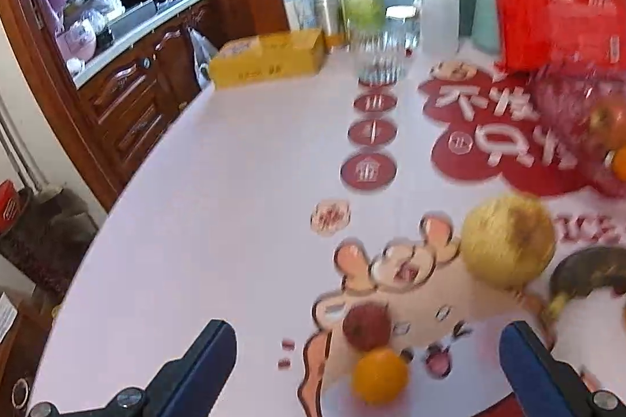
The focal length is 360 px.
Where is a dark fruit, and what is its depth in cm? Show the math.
Position in the image: (367, 323)
Endpoints: (343, 333), (390, 319)
Apparent size = sqrt((390 - 343)**2 + (333 - 319)**2) = 49 px
Actual size ~ 3.1 cm
Depth = focal length * actual size / apparent size = 360 * 3.1 / 49 = 22.8 cm
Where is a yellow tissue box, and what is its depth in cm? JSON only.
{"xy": [290, 53], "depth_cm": 48.5}
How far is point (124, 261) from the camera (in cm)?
29.9
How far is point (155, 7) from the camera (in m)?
1.196
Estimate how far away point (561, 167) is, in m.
0.329
